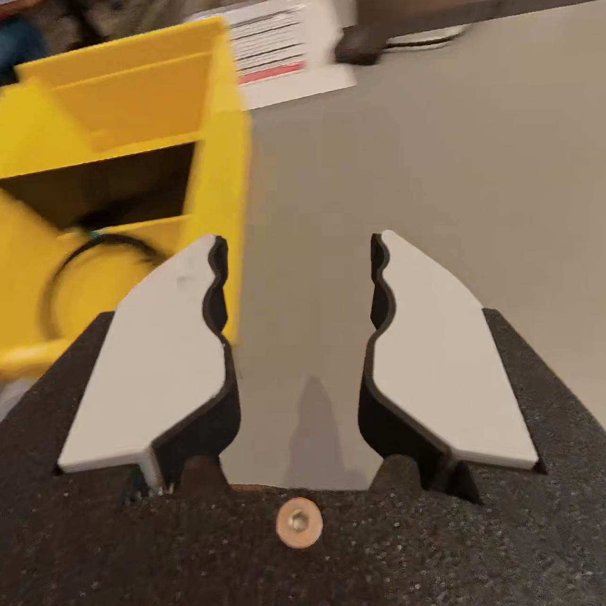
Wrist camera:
Could you estimate how far point (532, 214) is from the camera? No need to be exact.
Answer:
I'd estimate 0.27 metres.
Point (273, 233) closer than 0.2 metres to the lens? (yes/no)
Answer:
no
How far does the camera sit from point (541, 338)? No need to be exact.
Answer:
Estimated at 0.24 metres.
I'd like to know the distance between point (527, 192) and point (541, 338). No need to be exact.
Answer:
Close to 0.12 metres.
